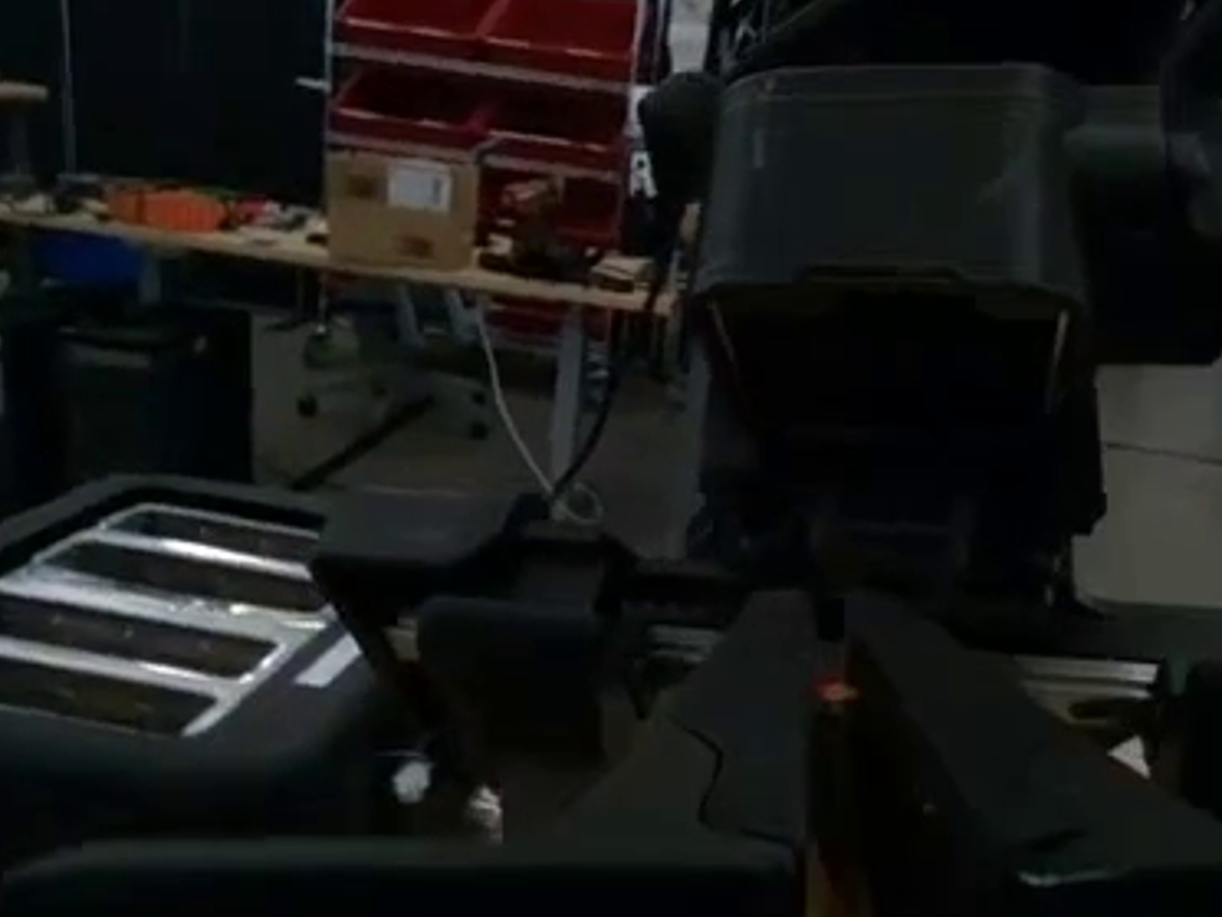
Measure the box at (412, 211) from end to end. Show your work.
Real size ~ 37.2 cm
Edge pixels: (328, 207), (475, 214)
Apparent size = sqrt((475 - 328)**2 + (214 - 207)**2) = 147 px
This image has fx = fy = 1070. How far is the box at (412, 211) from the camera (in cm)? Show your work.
Depth = focal length * real size / apparent size = 1070 * 37.2 / 147 = 270.8 cm
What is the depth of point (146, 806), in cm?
34.3
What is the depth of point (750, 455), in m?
0.176
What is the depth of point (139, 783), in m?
0.343
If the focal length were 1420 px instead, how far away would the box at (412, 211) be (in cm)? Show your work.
Depth = focal length * real size / apparent size = 1420 * 37.2 / 147 = 359.3 cm
